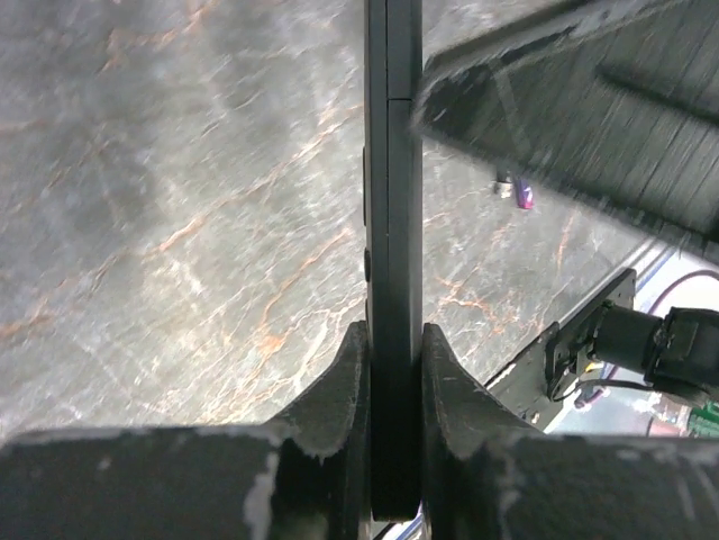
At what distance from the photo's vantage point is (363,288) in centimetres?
27.4

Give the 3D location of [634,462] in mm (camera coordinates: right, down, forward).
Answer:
(19, 13, 31)

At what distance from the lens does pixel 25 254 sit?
17.0cm

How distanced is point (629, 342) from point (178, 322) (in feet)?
1.44

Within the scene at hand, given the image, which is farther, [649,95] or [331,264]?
[331,264]

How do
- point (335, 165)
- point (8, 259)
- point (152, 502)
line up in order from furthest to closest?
point (335, 165)
point (8, 259)
point (152, 502)

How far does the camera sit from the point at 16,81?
0.16 m

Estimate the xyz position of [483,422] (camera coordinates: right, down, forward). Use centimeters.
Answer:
(1.9, 2.4, 7.4)

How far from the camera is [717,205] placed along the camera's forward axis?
0.288 ft

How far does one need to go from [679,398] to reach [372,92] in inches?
18.66

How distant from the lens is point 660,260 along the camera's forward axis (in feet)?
2.07

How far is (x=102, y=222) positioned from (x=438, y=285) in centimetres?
20.1

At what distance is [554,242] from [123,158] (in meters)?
0.35

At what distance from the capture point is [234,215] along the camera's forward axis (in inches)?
8.44

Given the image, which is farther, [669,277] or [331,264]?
[669,277]

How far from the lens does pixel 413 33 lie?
0.10 metres

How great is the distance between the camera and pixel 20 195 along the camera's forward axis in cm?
16.5

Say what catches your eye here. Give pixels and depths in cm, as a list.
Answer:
- slim black plastic remote control (394, 201): 10.2 cm
